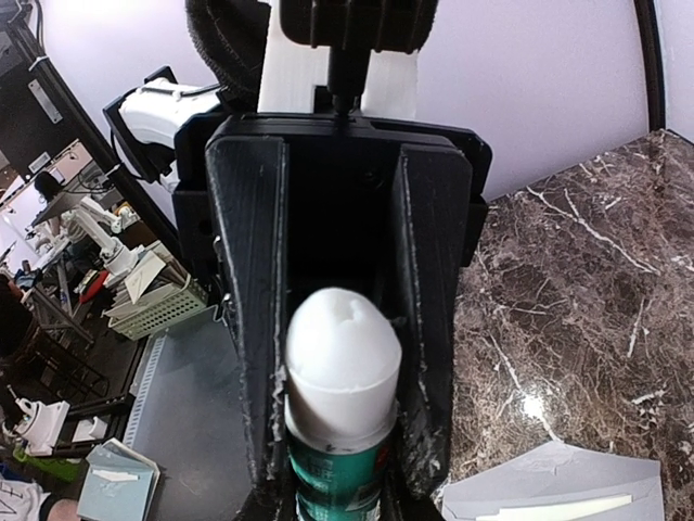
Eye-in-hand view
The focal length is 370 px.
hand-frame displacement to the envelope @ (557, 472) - 0.21 m to the right / 0.21 m down / 0.10 m forward
